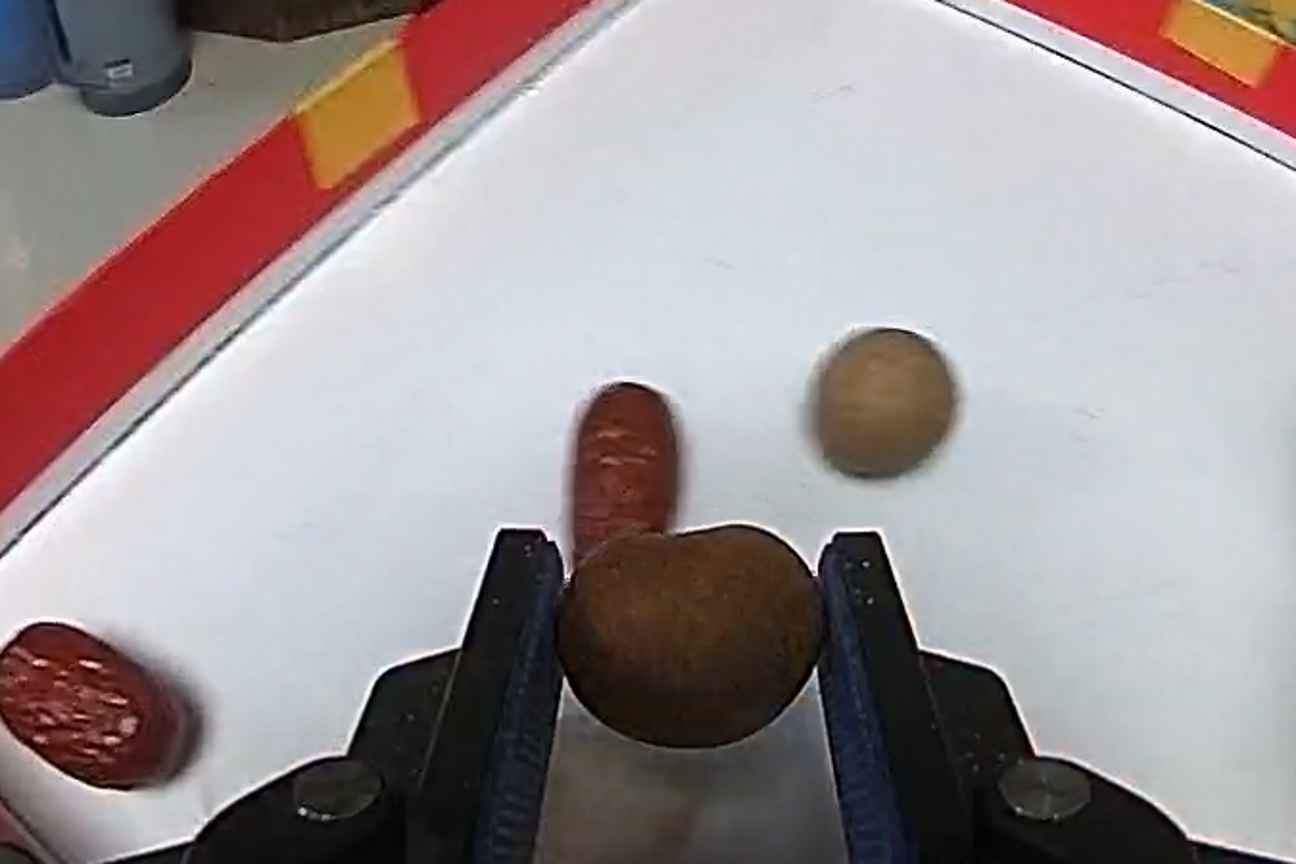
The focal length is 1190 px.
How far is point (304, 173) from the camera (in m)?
0.183
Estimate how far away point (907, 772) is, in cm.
8.0
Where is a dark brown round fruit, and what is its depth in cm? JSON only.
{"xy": [688, 636], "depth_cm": 10.4}
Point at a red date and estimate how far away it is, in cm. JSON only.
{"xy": [630, 463], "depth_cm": 15.5}
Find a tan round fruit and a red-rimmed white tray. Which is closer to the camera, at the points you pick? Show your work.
Tan round fruit: pixel (880, 406), depth ≈ 16.1 cm
Red-rimmed white tray: pixel (511, 8), depth ≈ 21.7 cm
Compare the depths: 16.1 < 21.7
Answer: tan round fruit
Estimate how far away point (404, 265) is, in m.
0.194
